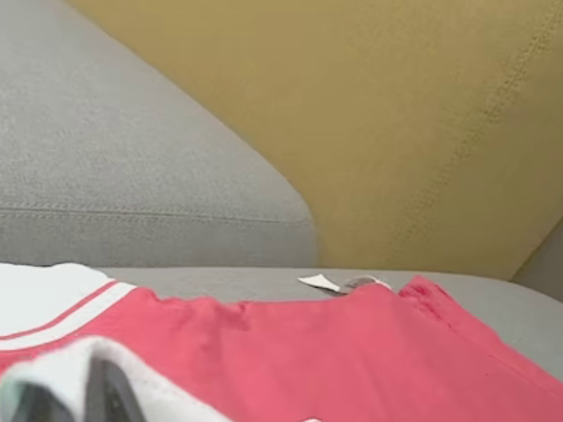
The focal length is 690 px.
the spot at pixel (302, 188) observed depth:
32 in
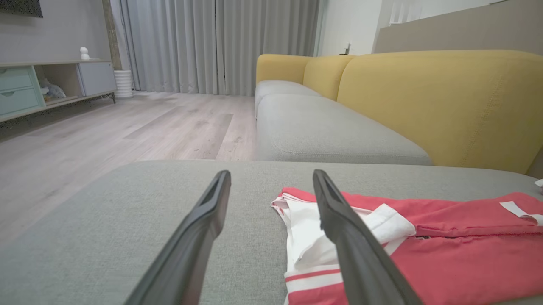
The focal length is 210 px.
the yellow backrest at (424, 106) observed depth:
30 in
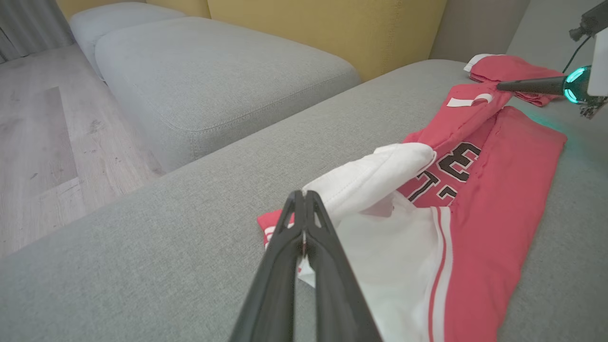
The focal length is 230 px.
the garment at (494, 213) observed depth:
8 in
